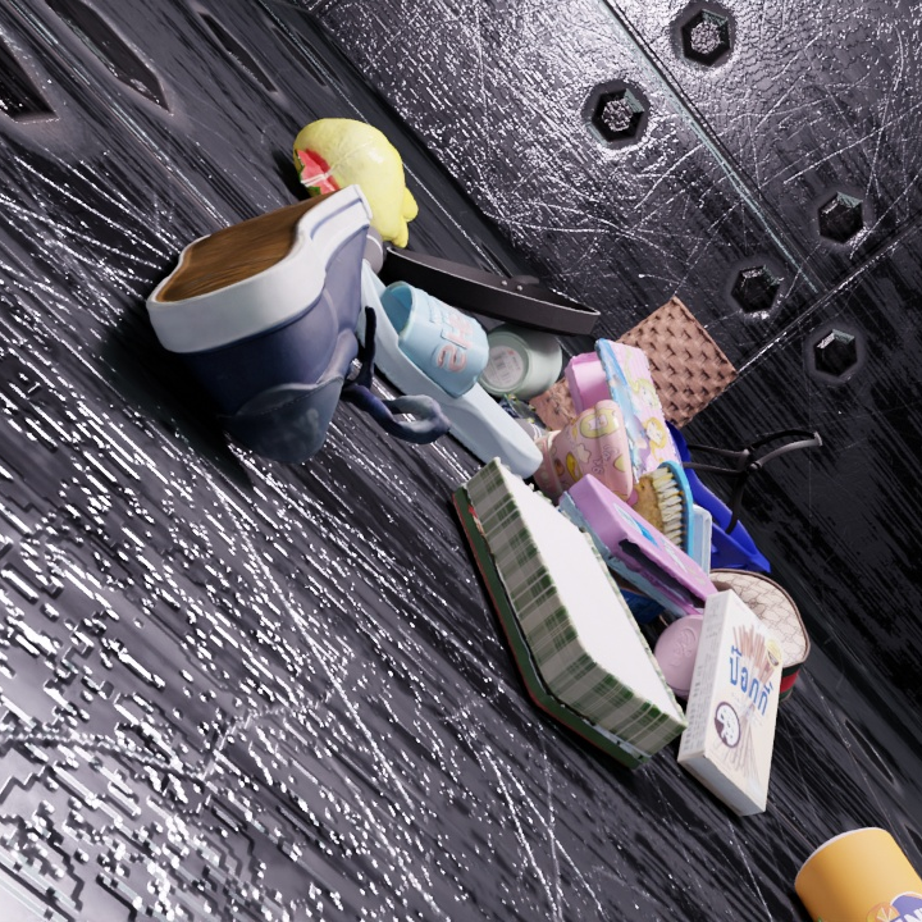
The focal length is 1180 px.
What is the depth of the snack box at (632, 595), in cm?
99.1
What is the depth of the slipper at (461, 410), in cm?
94.1
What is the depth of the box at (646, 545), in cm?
95.5
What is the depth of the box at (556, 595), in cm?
75.0
